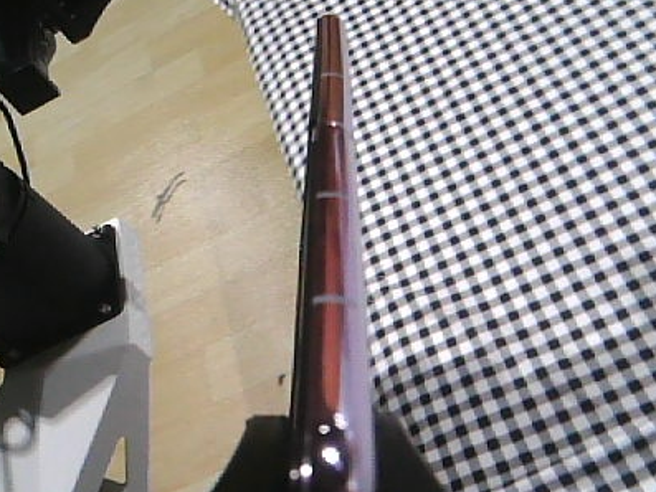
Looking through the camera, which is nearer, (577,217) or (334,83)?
(334,83)

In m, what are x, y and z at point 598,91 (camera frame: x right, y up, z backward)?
(0.263, 0.149, -0.805)

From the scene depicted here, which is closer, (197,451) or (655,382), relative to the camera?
(655,382)

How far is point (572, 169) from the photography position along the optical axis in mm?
765

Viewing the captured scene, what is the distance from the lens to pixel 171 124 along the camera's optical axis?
1938 mm

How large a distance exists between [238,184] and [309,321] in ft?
5.36

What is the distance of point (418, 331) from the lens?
73.5 cm

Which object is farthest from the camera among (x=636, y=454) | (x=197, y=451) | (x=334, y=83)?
(x=197, y=451)

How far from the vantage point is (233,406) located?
4.693 feet

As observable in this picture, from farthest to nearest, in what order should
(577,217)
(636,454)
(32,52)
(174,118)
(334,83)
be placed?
(174,118) → (577,217) → (636,454) → (32,52) → (334,83)

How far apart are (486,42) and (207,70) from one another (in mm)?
1197

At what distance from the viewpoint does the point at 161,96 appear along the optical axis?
201.4 cm

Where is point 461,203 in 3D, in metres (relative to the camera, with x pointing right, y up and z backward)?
(0.130, 0.040, -0.795)

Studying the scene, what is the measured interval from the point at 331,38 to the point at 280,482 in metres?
0.14

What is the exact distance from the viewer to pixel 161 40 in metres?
2.15

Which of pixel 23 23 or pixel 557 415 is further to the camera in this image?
pixel 557 415

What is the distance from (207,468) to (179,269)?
0.44 m

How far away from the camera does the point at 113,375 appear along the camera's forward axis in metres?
0.52

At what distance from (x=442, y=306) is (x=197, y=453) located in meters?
0.81

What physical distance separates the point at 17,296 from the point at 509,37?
24.10 inches

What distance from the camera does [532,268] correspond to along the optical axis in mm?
724

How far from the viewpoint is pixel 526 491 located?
61.7cm

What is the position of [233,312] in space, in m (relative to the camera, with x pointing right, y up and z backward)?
(-0.176, -0.129, -1.542)
